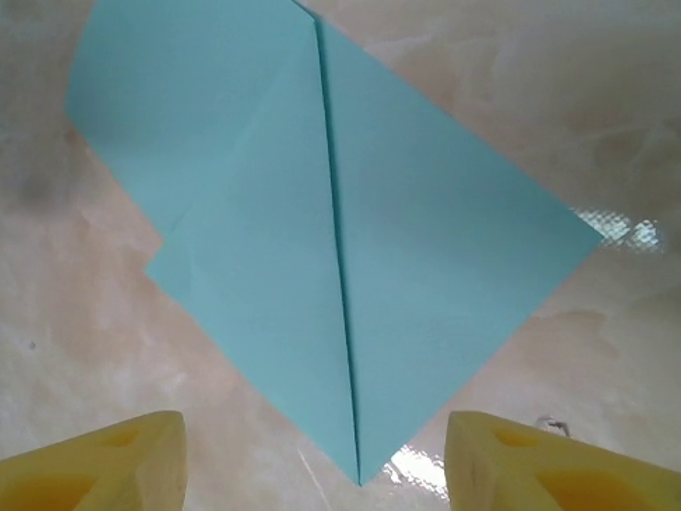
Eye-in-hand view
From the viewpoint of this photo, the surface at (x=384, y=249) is 15.3cm away.
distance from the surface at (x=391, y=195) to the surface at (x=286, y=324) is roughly 5.3cm
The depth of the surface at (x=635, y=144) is 12.0cm.
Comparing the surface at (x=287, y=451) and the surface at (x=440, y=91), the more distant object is the surface at (x=287, y=451).
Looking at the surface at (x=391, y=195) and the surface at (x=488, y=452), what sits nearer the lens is the surface at (x=488, y=452).
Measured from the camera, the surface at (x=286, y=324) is 17.3cm away.
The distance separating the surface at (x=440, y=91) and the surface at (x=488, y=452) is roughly 9.5cm.
